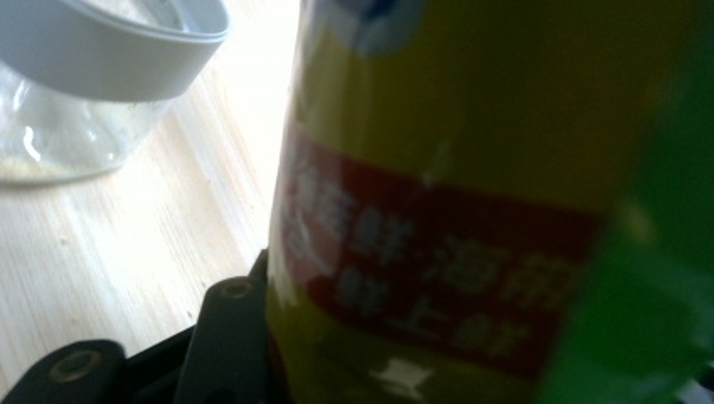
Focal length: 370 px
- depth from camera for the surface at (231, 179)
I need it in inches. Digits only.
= 9.8
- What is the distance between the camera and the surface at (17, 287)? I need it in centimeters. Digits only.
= 14.2
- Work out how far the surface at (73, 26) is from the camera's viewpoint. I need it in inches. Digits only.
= 4.0
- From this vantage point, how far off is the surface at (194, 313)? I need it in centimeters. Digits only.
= 19.0
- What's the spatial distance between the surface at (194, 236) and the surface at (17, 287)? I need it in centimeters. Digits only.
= 7.9
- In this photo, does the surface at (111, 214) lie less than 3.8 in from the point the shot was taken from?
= no
